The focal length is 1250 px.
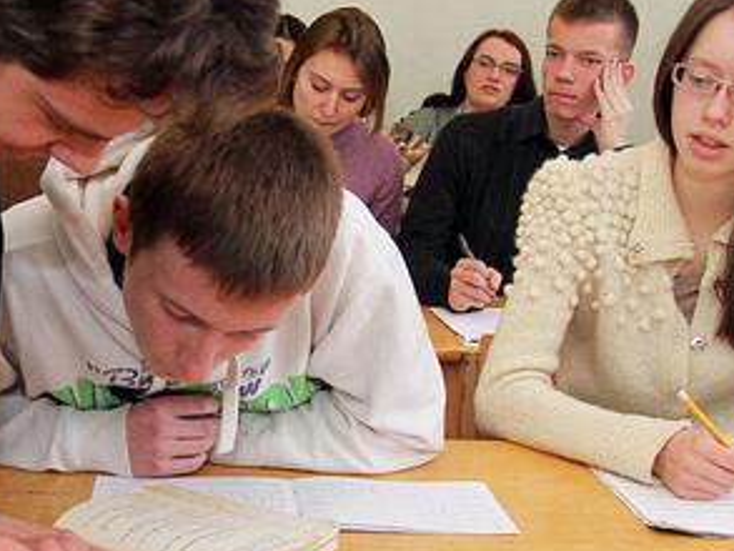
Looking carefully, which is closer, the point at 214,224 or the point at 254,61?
the point at 254,61

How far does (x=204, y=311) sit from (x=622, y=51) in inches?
79.2

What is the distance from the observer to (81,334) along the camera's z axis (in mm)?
1325

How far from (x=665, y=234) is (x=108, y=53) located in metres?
1.09

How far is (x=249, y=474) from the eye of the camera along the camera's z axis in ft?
4.26

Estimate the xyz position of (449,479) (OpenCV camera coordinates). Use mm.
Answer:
(86, 214, 1309)

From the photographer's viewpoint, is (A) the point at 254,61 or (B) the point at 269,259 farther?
(B) the point at 269,259

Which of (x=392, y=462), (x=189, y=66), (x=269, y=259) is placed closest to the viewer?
(x=189, y=66)

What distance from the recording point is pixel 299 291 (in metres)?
1.17

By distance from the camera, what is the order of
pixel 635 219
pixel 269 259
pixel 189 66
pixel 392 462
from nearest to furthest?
pixel 189 66, pixel 269 259, pixel 392 462, pixel 635 219

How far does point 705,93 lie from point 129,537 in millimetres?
916

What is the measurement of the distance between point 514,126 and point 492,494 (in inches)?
71.7

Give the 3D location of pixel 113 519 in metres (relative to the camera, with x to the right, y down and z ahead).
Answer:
(-0.22, 0.21, 1.08)

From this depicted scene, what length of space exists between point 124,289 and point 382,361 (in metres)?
0.29

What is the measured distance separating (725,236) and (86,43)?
114cm

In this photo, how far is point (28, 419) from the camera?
1.27 metres

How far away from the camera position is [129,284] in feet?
4.00

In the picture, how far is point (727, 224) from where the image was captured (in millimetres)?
1629

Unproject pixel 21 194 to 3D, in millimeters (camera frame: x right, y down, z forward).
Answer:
(-948, -222, 3417)

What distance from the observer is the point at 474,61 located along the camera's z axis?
4.00m

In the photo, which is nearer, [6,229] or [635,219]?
[6,229]

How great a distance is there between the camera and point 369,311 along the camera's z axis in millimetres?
1362

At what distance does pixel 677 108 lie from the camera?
62.9 inches
